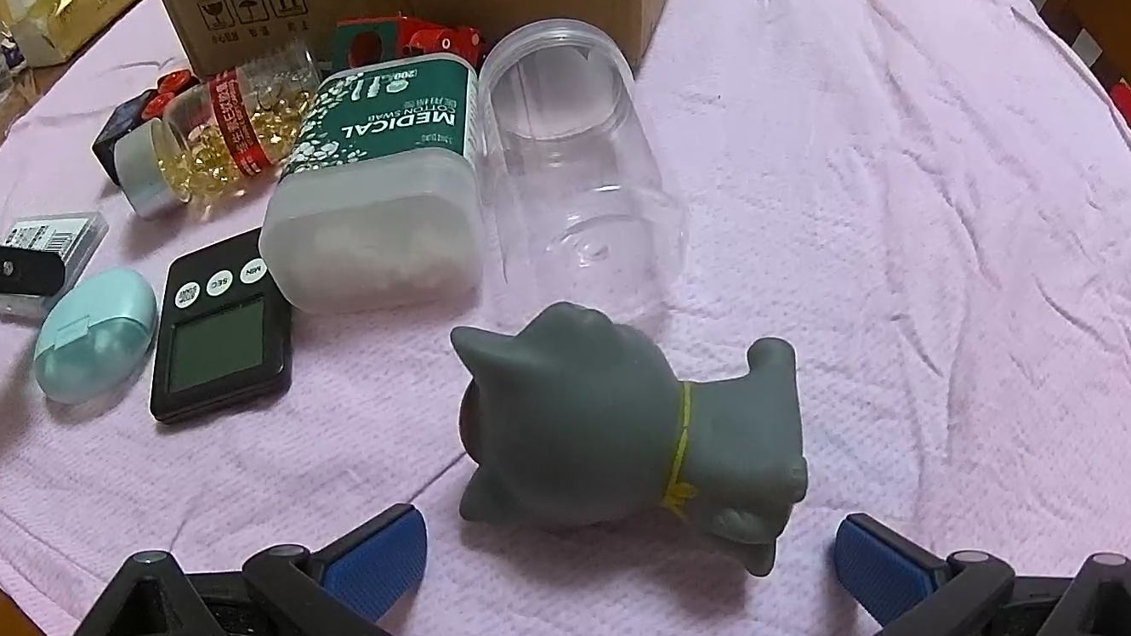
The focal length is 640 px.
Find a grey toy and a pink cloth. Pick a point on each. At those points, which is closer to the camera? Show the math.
Grey toy: at (580, 428), depth ≈ 11.9 cm
Pink cloth: at (916, 194), depth ≈ 21.1 cm
Depths: 11.9 < 21.1
Answer: grey toy
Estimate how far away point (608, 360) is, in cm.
12.1
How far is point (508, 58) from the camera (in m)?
0.180
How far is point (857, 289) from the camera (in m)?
0.189
